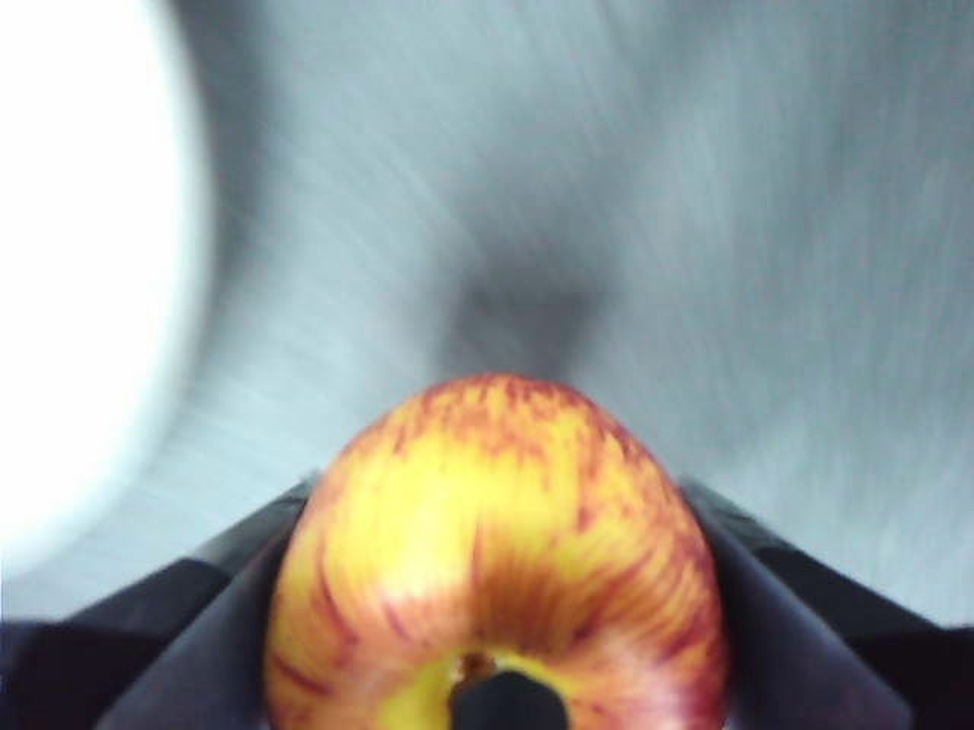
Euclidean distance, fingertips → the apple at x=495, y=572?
Around 53 mm, I'd say.
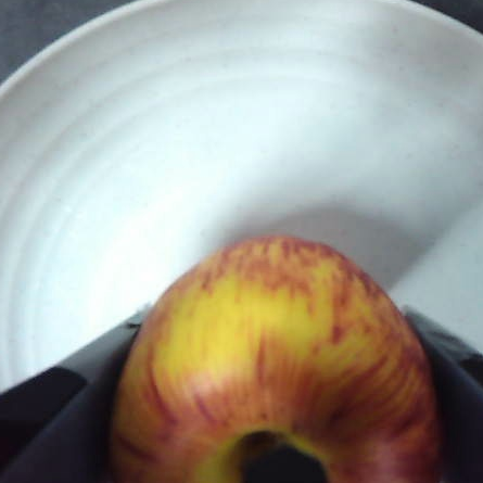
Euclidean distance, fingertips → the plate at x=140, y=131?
Around 64 mm, I'd say.
